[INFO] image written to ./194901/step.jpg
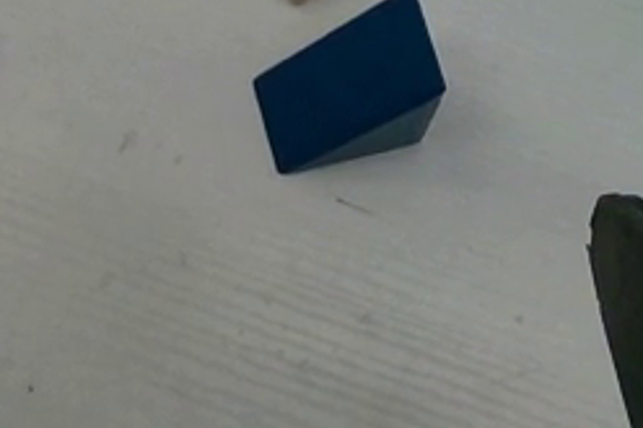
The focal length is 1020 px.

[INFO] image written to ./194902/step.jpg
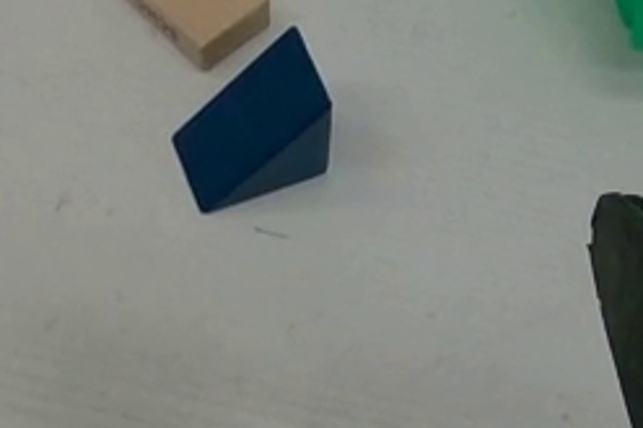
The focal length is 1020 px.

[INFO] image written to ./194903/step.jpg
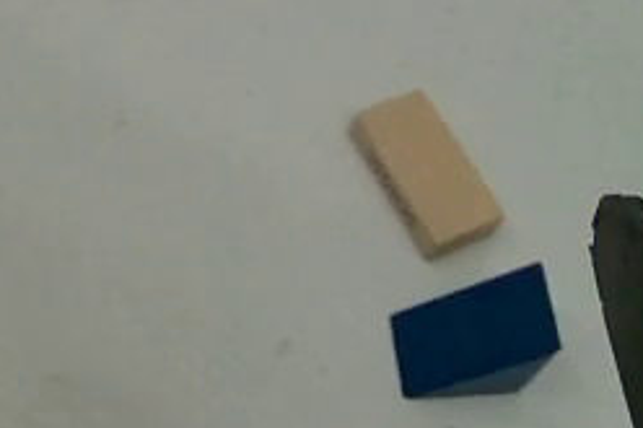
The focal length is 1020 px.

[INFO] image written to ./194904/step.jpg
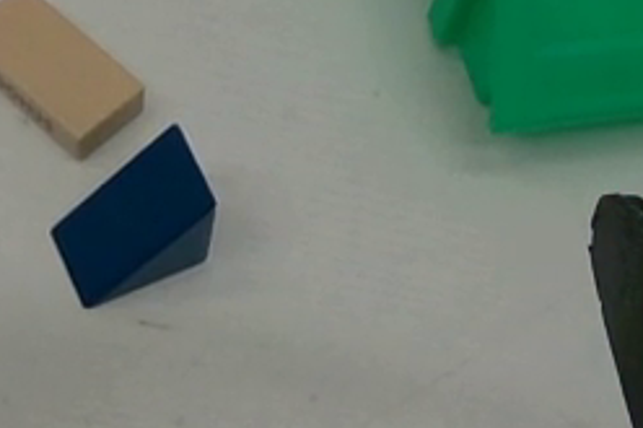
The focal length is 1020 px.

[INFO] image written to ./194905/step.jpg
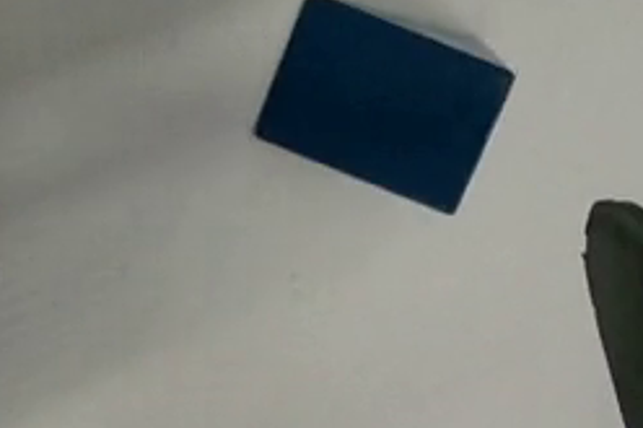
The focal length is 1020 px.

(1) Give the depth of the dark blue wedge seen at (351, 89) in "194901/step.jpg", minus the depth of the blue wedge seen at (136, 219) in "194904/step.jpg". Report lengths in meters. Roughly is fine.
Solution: -0.04m
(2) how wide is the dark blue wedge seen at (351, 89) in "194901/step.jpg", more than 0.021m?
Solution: Yes
